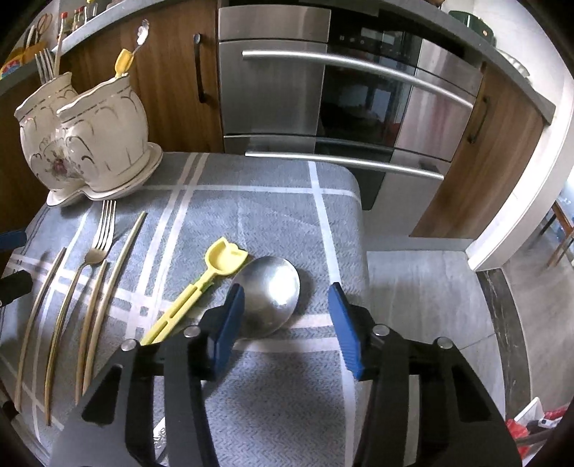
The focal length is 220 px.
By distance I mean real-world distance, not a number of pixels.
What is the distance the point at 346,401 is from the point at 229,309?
0.081 metres

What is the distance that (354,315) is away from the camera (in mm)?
88

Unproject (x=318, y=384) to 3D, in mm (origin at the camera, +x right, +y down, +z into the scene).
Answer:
(18, 80, 98)

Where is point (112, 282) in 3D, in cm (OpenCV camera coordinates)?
(-12.8, 3.5, 12.6)

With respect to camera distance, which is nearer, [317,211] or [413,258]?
[317,211]

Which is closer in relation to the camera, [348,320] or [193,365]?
[193,365]

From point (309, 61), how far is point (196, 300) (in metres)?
0.388

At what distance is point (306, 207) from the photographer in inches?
7.22

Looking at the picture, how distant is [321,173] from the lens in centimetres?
21.6

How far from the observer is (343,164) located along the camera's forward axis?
0.445m

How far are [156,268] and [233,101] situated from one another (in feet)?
1.254

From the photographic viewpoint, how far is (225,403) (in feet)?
0.290

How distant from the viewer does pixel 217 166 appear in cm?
21.7

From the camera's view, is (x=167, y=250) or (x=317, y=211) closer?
(x=167, y=250)

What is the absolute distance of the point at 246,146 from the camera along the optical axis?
462 millimetres

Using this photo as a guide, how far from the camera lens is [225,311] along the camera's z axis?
90 mm

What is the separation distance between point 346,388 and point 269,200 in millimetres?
151

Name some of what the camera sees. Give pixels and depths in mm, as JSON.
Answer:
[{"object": "steel oven", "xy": [323, 108], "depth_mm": 397}, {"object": "yellow plastic spoon", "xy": [201, 287], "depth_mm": 127}, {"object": "big metal spoon", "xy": [276, 287], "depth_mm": 128}, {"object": "grey floor", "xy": [423, 287], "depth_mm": 704}]
